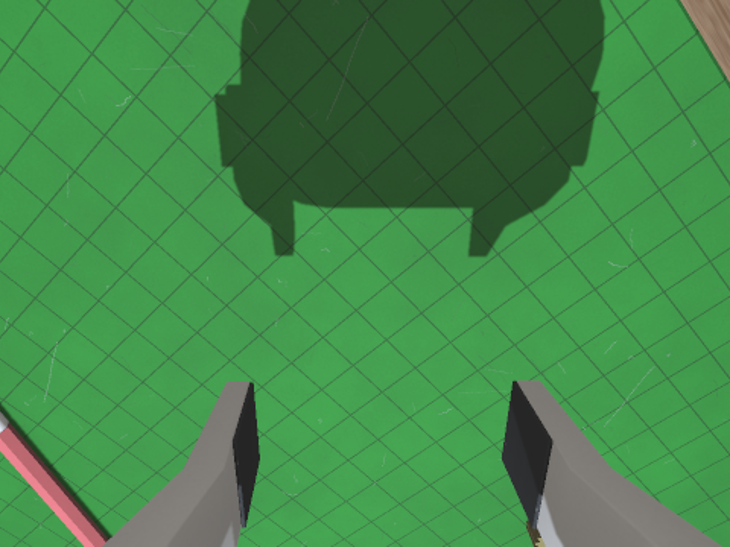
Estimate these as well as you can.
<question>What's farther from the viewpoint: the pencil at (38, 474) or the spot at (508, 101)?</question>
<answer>the pencil at (38, 474)</answer>
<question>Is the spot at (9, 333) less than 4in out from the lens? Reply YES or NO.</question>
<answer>NO</answer>
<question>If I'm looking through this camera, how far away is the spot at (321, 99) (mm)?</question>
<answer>156mm</answer>
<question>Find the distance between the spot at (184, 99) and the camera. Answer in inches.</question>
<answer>6.1in</answer>
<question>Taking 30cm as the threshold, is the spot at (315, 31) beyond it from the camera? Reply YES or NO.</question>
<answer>NO</answer>
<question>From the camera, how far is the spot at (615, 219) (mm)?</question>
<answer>177mm</answer>
